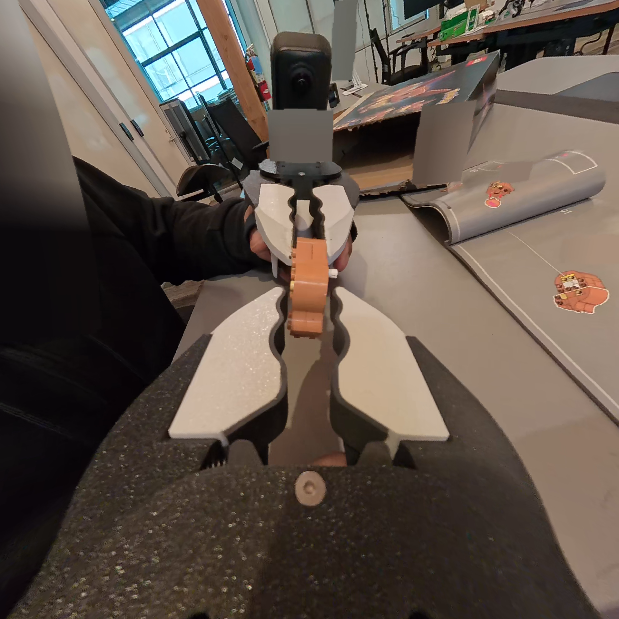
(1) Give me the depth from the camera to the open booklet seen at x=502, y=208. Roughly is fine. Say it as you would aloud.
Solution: nine inches
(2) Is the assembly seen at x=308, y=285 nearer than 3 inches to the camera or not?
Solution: no
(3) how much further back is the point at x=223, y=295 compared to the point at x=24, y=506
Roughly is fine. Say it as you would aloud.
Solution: seven inches
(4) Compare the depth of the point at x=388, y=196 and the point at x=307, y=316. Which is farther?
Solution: the point at x=388, y=196
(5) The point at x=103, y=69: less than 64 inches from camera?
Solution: no
